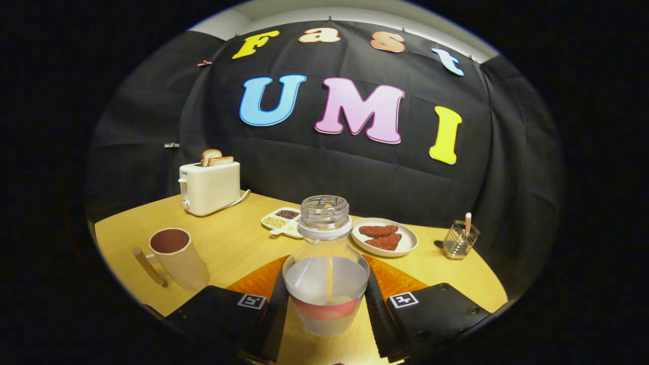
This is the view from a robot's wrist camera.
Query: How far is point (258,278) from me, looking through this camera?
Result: 93 mm
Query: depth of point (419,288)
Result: 73 mm
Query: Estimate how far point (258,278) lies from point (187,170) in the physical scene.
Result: 460 mm
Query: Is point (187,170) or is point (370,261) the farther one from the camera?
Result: Point (187,170)
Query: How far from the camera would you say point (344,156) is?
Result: 613 mm
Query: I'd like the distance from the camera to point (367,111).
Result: 564 mm
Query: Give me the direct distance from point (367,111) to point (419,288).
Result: 651 mm
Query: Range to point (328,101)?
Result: 573 mm
